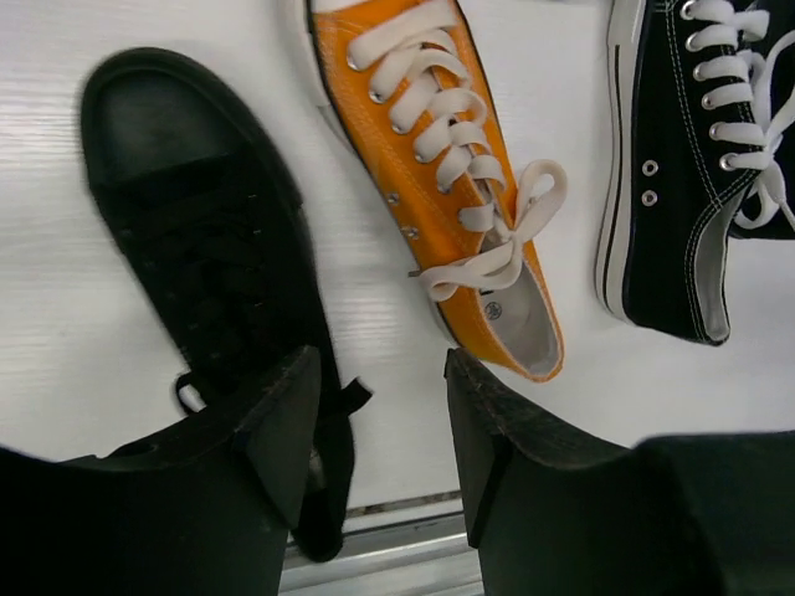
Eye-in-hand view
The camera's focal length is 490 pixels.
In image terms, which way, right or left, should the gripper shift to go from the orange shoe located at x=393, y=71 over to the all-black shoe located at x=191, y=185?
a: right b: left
b
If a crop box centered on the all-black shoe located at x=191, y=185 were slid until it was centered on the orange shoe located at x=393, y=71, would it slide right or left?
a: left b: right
b
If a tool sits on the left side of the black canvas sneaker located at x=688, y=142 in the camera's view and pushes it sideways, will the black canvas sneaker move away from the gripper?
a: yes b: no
a
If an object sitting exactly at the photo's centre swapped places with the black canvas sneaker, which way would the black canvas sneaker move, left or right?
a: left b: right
a
